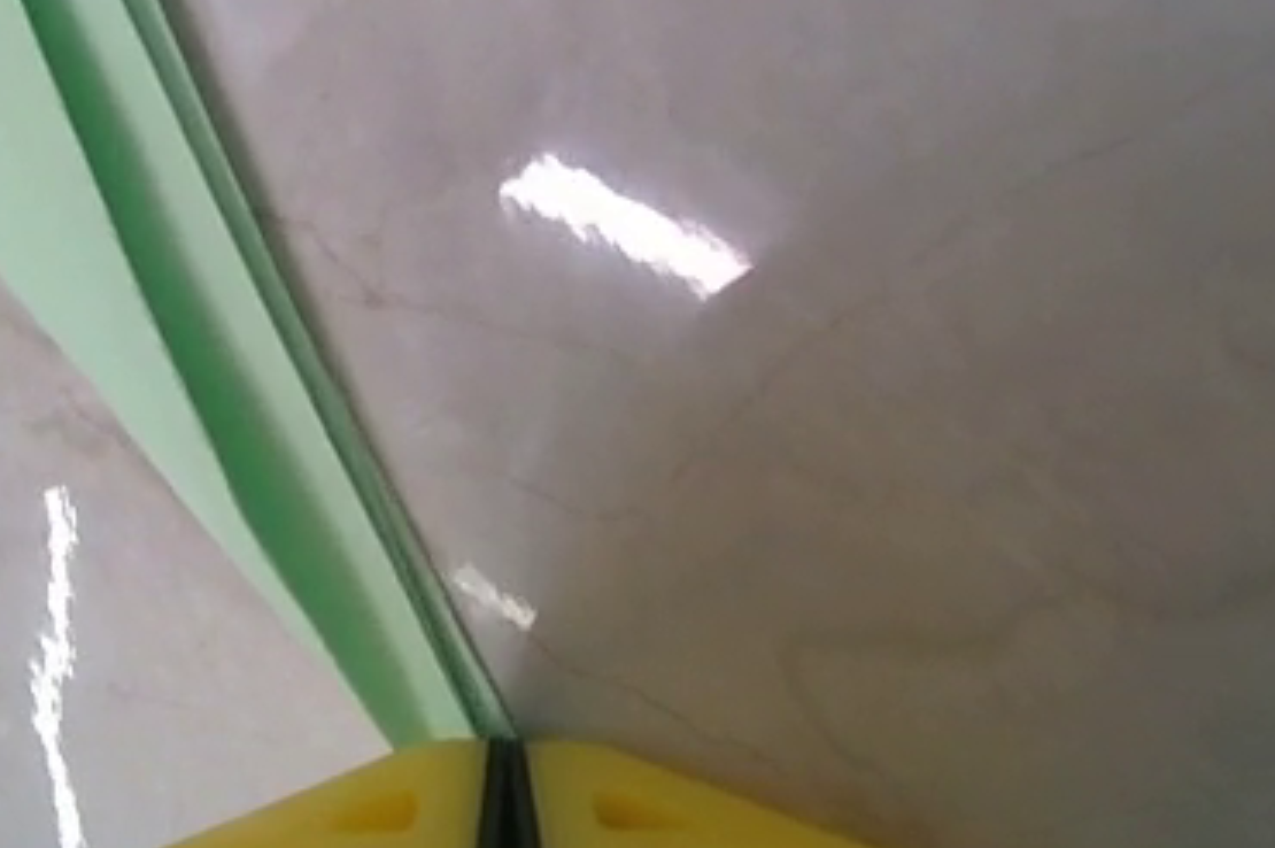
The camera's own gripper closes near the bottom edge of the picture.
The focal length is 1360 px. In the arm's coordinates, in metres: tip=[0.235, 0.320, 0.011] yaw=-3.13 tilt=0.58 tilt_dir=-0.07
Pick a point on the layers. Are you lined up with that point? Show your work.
Layers: pixel (56, 156)
Where the gripper would land: (527, 786)
Error right in the picture ~ -0.039 m
Error up in the picture ~ 0.040 m
Picture right, in the arm's axes = (cos(yaw), sin(yaw)) = (cos(-3.13), sin(-3.13)) = (-1.000, -0.012)
Picture up, in the arm's axes = (-sin(yaw), cos(yaw)) = (0.012, -1.000)
Move = error right * picture right + error up * picture up = -0.039 * (-1.000, -0.012) + 0.040 * (0.012, -1.000) = (0.039, -0.040) m
Goal = tip + move = (0.235, 0.320) + (0.039, -0.040) = (0.274, 0.280) m
Length of the move = sqrt(0.039**2 + (-0.040)**2) = 0.056 m
Lined up (within 0.02 m)? 0.056 >= 0.02, so no
